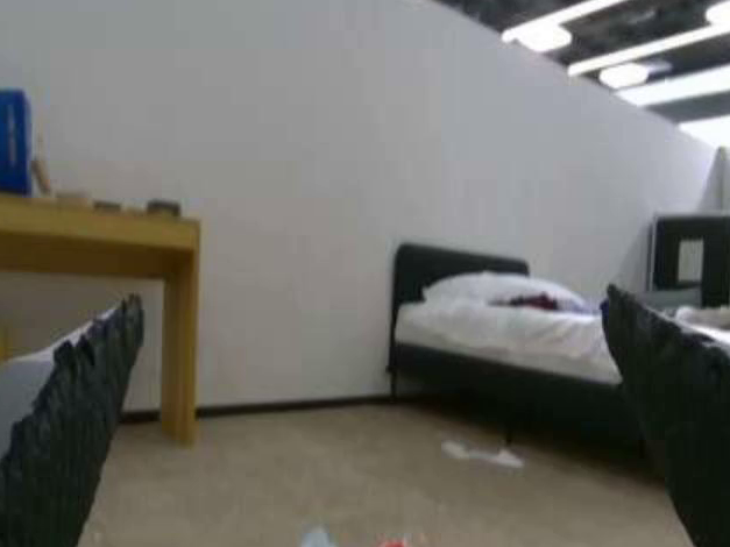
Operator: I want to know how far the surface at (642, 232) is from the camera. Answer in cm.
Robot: Looks like 586 cm.
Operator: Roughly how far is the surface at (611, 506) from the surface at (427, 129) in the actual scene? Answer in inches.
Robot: Best guess: 92 in.
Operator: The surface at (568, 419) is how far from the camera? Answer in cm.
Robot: 283 cm.
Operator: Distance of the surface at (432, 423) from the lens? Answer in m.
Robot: Depth: 3.36 m.
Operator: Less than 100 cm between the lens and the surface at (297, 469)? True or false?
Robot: false
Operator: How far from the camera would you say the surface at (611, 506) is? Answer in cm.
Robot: 226 cm, roughly.
